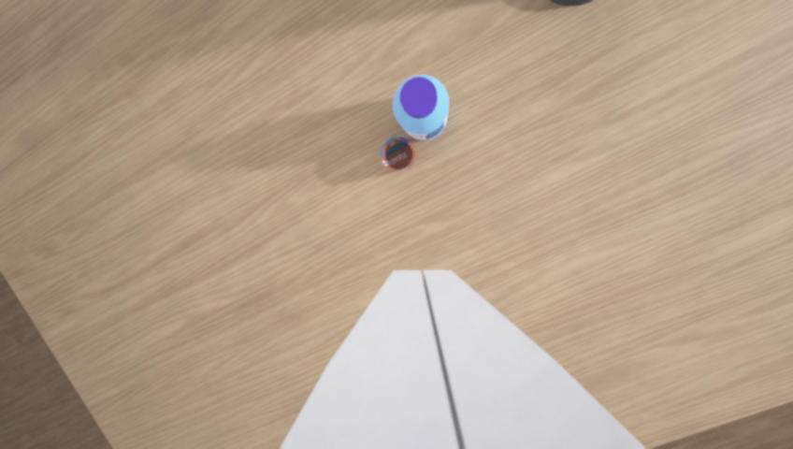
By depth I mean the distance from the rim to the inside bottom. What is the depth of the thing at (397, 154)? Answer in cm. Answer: 2.7
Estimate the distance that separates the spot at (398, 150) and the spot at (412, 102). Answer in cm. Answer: 10.4
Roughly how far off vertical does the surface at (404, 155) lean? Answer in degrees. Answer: 90
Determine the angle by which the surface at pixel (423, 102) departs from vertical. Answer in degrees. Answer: 90
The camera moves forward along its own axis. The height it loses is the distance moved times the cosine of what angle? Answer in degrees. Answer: 11
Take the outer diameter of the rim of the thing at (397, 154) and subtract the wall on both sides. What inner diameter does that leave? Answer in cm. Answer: 3.1
